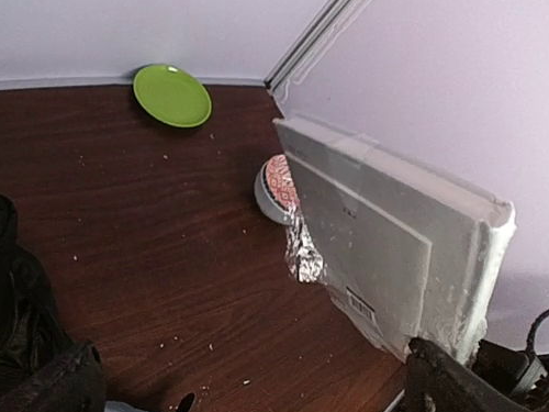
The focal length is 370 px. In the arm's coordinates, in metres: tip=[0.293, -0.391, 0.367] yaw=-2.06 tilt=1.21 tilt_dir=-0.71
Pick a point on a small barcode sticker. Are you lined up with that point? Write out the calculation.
Small barcode sticker: at (358, 304)
Where the gripper would land if it went straight down: (86, 407)
Gap right in the image ≈ 0.136 m
Gap up in the image ≈ 0.072 m
Image right, in the arm's axes = (cos(yaw), sin(yaw)) = (cos(-2.06), sin(-2.06)) = (-0.470, -0.883)
Image up, in the arm's axes = (-sin(yaw), cos(yaw)) = (0.883, -0.470)
Move = gap right * image right + gap up * image up = 0.136 * (-0.470, -0.883) + 0.072 * (0.883, -0.470) = (0.000, -0.154) m
New position = tip + move = (0.293, -0.391) + (0.000, -0.154) = (0.293, -0.545) m
Distance to move = sqrt(0.000^2 + (-0.154)^2) = 0.154 m
Lined up (within 0.02 m)? 0.154 >= 0.02, so no
